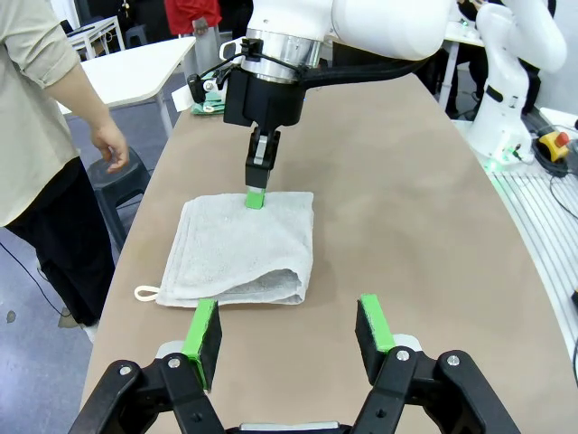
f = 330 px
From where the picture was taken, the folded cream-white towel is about 43cm away.
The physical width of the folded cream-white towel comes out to 19cm.
